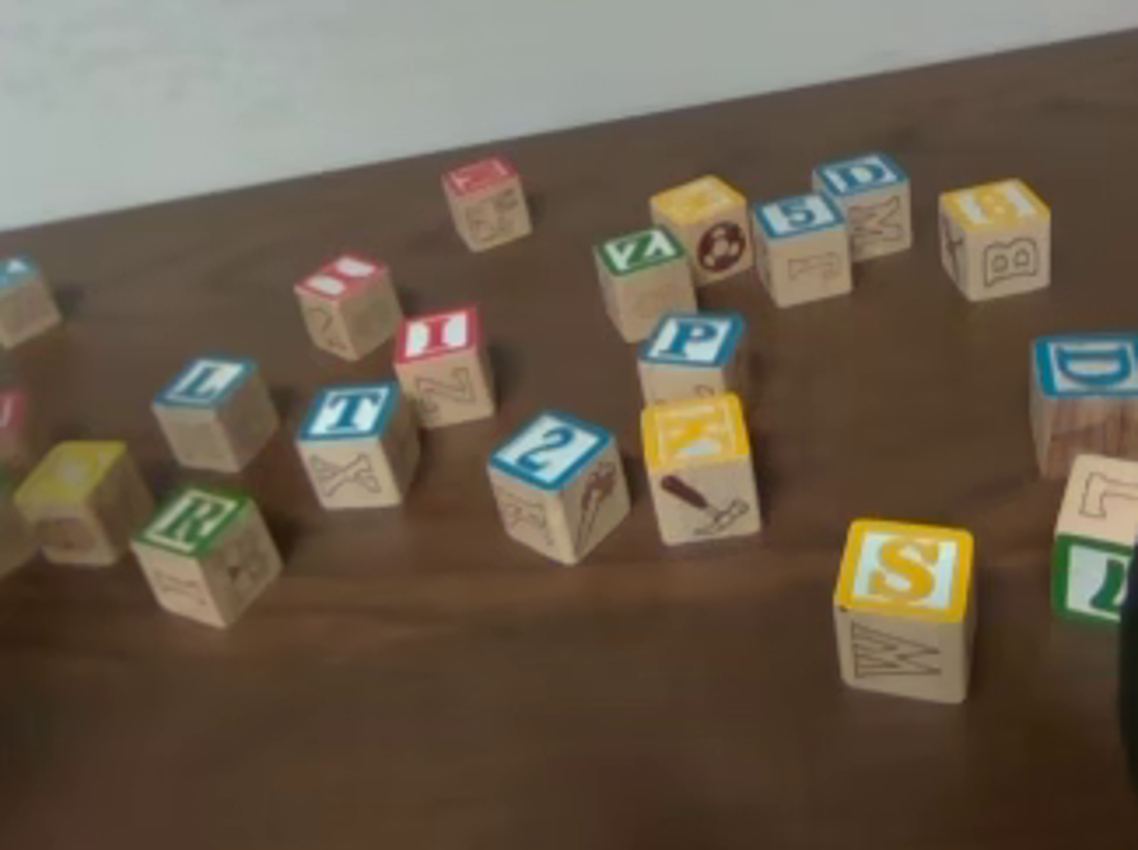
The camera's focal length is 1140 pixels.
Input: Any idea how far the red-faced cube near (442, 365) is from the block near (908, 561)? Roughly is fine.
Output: Roughly 18 centimetres.
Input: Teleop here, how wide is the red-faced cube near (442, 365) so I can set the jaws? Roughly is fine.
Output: Roughly 3 centimetres.
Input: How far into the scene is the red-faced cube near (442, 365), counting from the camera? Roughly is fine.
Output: Roughly 40 centimetres.
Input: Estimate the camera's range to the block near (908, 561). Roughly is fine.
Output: Roughly 28 centimetres.
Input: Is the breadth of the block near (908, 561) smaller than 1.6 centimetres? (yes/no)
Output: No.
